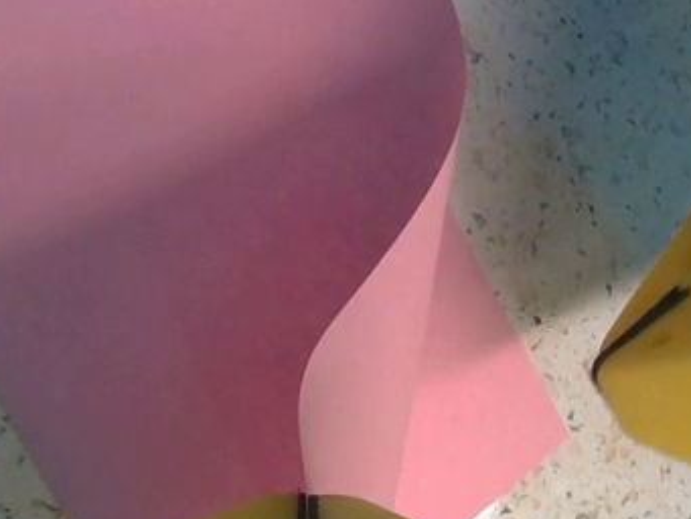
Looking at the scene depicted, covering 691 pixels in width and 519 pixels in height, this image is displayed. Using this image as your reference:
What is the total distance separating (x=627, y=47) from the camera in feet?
0.643

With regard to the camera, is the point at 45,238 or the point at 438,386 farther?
the point at 438,386

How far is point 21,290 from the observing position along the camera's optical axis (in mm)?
130

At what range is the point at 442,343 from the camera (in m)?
0.164

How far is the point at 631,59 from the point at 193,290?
0.406 feet

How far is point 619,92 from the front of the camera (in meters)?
0.193

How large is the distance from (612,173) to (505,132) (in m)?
0.031

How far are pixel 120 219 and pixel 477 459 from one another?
3.42 inches

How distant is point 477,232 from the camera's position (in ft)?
0.561

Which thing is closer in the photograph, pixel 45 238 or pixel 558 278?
pixel 45 238

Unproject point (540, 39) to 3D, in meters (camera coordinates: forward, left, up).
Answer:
(0.184, -0.045, 0.051)

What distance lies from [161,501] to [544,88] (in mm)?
122

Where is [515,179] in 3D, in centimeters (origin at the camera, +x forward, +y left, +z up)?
(17.7, -3.7, 1.8)

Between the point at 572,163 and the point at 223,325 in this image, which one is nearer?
the point at 223,325

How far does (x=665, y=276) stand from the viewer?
0.145 m

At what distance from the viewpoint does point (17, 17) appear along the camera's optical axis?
0.440 ft

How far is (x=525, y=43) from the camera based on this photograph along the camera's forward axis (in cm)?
18.2

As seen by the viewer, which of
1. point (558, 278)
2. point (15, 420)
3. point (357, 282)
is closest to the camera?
point (15, 420)

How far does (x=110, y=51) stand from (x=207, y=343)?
56mm

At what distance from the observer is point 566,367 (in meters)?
0.178

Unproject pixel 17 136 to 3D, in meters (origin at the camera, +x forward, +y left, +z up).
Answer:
(0.132, 0.057, 0.021)

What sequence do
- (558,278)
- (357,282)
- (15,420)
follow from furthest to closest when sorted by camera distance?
(558,278)
(357,282)
(15,420)
